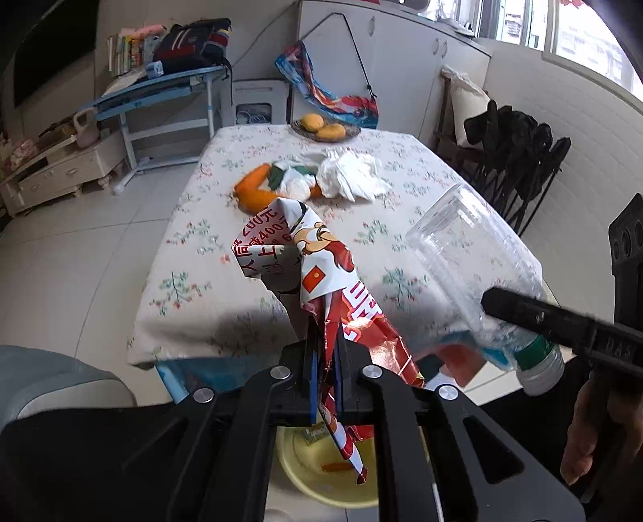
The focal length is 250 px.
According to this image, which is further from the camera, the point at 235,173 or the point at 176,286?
the point at 235,173

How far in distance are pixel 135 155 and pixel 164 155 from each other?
0.796ft

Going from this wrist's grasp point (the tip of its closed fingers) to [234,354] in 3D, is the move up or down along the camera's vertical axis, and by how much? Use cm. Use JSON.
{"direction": "down", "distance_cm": 4.5}

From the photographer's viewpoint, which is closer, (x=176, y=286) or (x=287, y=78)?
(x=176, y=286)

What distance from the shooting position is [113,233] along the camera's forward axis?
82.5 cm

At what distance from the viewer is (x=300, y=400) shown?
0.070 m

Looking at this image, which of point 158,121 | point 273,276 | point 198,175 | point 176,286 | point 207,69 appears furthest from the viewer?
point 158,121

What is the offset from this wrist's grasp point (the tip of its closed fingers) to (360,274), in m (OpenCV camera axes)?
(0.037, -0.023, 0.093)

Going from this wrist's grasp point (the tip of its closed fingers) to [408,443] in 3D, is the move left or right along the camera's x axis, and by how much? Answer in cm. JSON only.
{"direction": "right", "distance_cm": 2.3}

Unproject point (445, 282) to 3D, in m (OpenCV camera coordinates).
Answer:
(0.078, 0.013, 0.140)

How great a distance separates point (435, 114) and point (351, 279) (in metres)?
1.590

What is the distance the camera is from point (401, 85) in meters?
1.077

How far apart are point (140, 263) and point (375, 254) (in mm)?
871

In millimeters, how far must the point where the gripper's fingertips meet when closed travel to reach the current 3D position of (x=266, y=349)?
82

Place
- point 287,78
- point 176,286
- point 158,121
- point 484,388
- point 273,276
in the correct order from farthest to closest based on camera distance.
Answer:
point 158,121 > point 287,78 > point 484,388 > point 176,286 > point 273,276

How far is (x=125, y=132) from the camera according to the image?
3.238ft

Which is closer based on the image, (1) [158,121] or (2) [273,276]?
(2) [273,276]

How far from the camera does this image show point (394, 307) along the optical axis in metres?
0.202

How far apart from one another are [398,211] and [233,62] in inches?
56.69

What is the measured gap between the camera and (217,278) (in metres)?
0.202

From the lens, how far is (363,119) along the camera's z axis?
1166 millimetres

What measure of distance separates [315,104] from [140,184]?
1076 millimetres

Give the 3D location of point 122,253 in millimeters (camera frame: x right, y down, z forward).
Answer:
(-789, -31, 758)

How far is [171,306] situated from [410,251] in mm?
237

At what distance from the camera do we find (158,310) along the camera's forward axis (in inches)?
6.70

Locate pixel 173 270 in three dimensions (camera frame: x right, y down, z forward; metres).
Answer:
(-0.137, 0.009, 0.201)

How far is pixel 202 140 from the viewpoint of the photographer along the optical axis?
132.7 cm
